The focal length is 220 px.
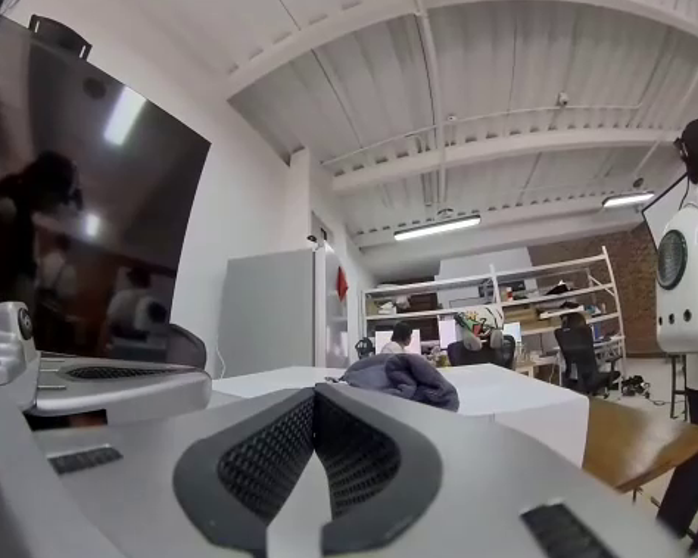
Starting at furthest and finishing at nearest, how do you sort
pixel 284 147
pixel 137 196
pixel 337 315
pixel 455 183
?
pixel 455 183
pixel 284 147
pixel 337 315
pixel 137 196

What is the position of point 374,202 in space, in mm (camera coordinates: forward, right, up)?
(3045, 381, 1077)

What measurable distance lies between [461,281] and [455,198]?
1.207 meters

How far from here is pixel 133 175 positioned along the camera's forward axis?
0.351 m

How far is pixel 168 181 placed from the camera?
44.7 cm

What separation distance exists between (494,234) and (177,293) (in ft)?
13.884

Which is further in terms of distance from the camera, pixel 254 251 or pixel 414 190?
pixel 414 190

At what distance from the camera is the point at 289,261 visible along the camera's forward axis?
3.250ft

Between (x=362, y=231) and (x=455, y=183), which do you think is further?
(x=362, y=231)

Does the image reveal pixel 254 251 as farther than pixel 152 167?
Yes

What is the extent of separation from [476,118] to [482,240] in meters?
2.233

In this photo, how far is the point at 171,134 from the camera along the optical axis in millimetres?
442

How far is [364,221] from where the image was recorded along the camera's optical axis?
11.571 feet

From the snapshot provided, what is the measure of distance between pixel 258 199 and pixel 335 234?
3.265 feet

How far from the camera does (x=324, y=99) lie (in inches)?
59.67

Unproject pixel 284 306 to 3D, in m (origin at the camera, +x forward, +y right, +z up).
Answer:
(0.938, -0.278, -0.125)

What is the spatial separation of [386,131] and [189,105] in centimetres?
170.5

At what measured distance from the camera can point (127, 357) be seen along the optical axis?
13.06 inches

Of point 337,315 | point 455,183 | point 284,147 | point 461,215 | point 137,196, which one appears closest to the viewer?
point 137,196

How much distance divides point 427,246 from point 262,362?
11.474 ft

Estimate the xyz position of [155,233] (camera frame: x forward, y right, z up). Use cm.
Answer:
(41.7, -47.5, 11.1)

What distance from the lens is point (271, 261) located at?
100.7 centimetres

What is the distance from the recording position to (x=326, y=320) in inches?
35.25
